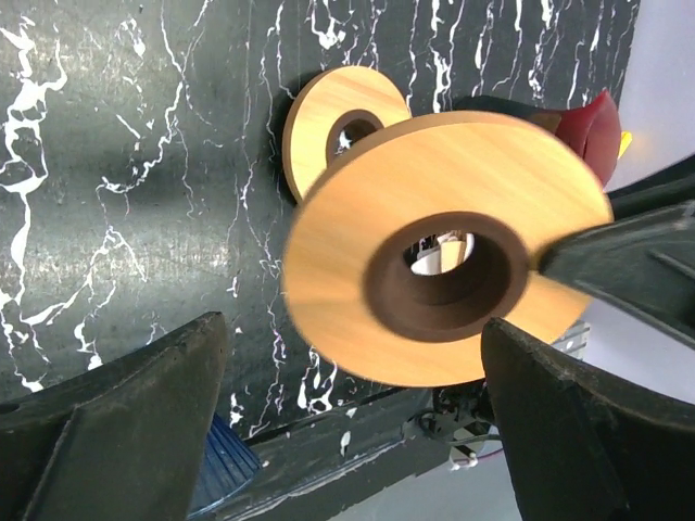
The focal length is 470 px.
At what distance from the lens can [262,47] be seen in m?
0.317

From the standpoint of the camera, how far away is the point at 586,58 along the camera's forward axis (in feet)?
1.918

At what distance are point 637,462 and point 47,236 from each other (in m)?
0.291

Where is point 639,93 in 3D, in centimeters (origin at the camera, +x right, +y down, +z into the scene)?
(42.9, -24.5, 67.5)

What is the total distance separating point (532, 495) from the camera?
0.343ft

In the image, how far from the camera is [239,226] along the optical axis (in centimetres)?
33.7

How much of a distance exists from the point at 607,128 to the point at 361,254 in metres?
0.323

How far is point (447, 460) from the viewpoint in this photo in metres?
0.600

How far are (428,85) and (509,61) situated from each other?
129 mm

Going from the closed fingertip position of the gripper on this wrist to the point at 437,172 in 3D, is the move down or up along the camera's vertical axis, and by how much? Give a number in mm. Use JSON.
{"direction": "up", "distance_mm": 47}

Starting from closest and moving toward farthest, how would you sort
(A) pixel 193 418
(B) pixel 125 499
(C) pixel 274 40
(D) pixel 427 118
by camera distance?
(B) pixel 125 499, (A) pixel 193 418, (D) pixel 427 118, (C) pixel 274 40

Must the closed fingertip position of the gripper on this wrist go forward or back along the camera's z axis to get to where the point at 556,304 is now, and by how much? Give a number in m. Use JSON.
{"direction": "forward", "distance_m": 0.031}

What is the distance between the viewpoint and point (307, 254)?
0.535 ft

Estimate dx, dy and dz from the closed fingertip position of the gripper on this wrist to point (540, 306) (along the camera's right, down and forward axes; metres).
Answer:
(0.073, -0.001, 0.031)

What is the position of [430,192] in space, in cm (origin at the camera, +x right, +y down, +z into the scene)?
(2.7, -2.2, 15.0)

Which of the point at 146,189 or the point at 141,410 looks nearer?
the point at 141,410

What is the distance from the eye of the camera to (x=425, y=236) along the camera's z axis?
158 mm

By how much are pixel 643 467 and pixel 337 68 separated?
32.5 cm

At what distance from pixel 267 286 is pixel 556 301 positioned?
9.17 inches

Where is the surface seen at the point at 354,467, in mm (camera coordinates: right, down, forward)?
(8, 214, 482)

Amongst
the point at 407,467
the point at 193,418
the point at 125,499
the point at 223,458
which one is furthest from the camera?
the point at 407,467

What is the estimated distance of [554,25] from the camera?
0.522 m

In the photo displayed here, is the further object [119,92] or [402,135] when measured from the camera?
[119,92]

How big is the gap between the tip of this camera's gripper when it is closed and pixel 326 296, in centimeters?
2.7

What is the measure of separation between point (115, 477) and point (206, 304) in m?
0.259

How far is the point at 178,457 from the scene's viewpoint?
112 millimetres

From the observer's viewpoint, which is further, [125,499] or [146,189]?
[146,189]
